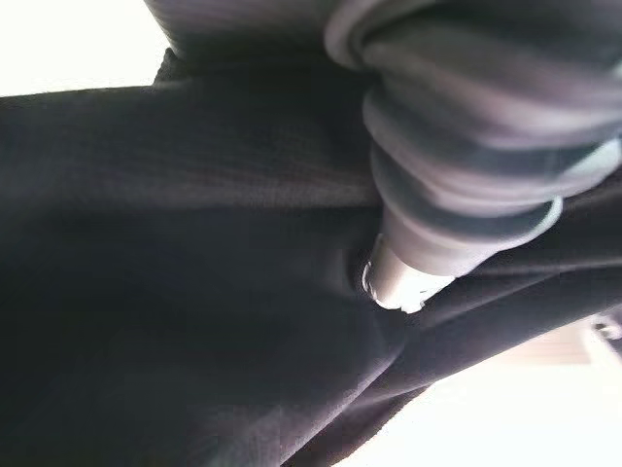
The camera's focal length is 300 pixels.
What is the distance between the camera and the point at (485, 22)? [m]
0.036 metres

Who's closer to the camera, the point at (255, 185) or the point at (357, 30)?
the point at (357, 30)

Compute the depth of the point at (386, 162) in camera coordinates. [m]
0.062 metres

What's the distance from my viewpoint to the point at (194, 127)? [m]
0.073 metres

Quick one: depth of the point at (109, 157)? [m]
0.073 metres

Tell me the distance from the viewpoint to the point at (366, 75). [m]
0.069 metres

